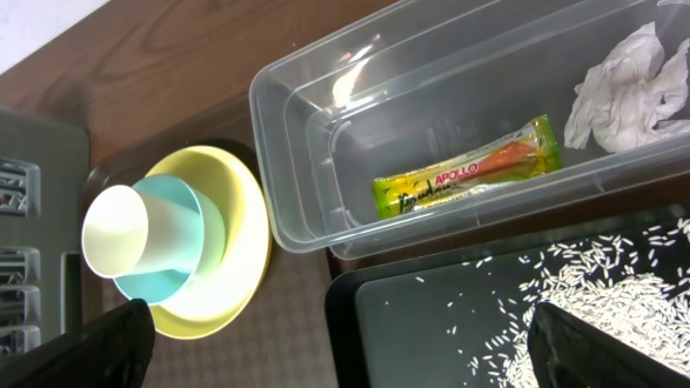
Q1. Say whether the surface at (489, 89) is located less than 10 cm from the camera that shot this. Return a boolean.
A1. false

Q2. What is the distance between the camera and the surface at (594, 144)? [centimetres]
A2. The depth is 26.4 cm.

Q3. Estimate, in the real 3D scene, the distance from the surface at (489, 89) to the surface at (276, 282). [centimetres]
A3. roughly 24.4 cm

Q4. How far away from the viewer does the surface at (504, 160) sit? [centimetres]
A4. I'd say 27.4 cm.

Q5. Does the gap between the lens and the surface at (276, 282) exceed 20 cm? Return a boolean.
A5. true

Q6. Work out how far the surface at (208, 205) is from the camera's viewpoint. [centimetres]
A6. About 35.9 cm from the camera.

